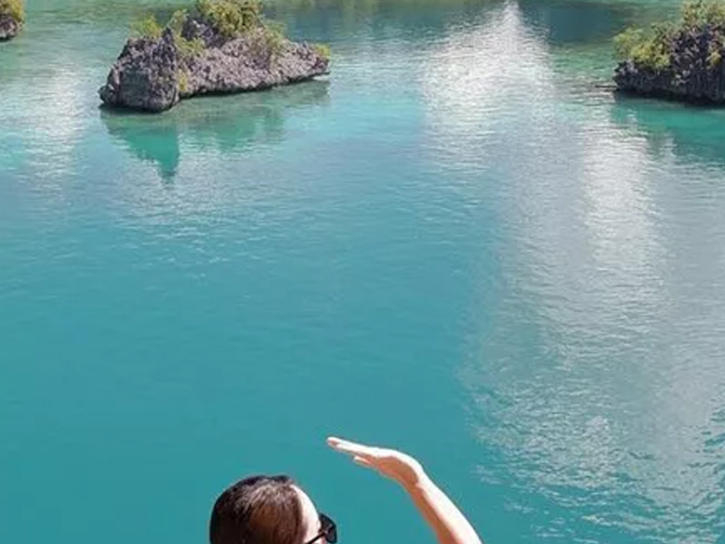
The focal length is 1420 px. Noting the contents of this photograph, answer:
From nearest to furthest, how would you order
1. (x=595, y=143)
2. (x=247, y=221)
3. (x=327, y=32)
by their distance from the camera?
(x=247, y=221), (x=595, y=143), (x=327, y=32)

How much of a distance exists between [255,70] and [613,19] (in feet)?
99.4

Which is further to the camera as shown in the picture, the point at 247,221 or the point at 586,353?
the point at 247,221

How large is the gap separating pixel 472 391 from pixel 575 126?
2469 centimetres

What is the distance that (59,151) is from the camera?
42.7 metres

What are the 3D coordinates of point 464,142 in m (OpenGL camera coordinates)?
(3.18, 4.05, -45.17)

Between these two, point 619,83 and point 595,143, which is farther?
point 619,83

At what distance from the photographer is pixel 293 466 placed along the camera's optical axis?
21.9m

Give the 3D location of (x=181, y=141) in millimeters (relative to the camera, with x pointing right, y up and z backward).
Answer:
(-5765, 4142, -45091)

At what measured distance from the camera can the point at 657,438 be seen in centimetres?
2314

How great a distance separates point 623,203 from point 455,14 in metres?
43.5

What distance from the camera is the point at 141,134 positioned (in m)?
45.8

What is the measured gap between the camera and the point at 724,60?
52588 millimetres

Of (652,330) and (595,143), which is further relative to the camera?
(595,143)

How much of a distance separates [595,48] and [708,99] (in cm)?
1447

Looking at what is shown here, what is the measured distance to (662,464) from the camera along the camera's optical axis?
875 inches

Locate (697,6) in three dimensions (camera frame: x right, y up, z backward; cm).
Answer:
(1235, 981, -5389)

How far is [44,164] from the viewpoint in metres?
41.0

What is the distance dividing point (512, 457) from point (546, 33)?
52632 mm

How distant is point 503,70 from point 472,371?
116 ft

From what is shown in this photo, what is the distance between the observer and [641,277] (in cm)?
3152

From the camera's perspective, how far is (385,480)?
22.1 metres

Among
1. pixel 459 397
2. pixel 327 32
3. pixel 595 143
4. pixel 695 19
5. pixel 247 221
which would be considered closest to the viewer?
pixel 459 397
